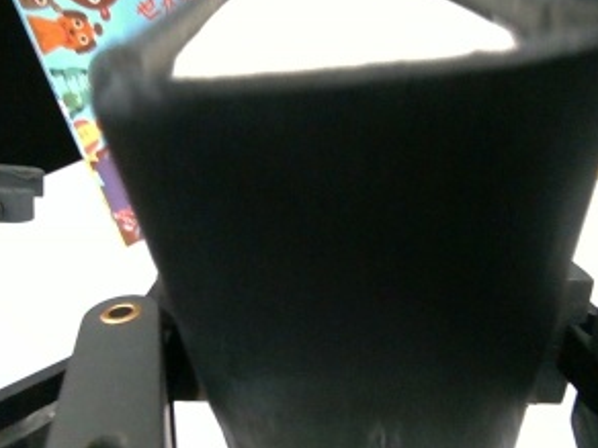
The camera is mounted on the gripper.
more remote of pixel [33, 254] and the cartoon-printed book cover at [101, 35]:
Pixel [33, 254].
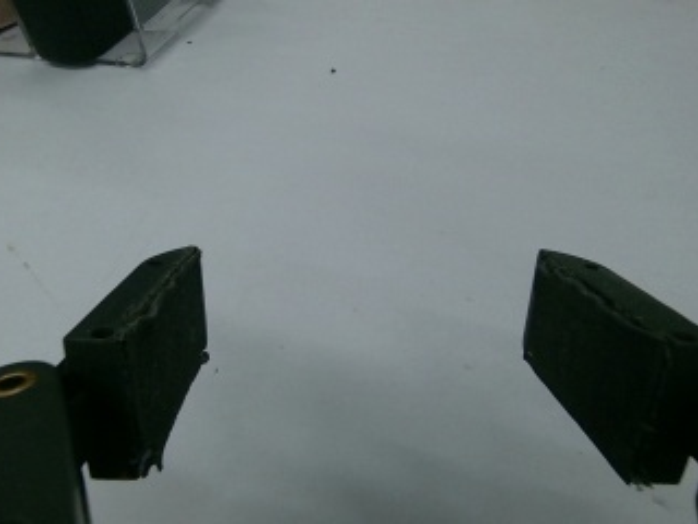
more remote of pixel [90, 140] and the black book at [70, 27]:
The black book at [70, 27].
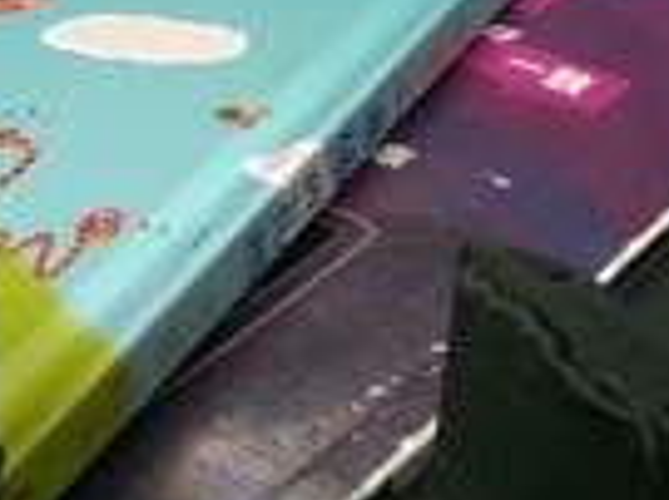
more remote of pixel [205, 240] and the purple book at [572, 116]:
The purple book at [572, 116].
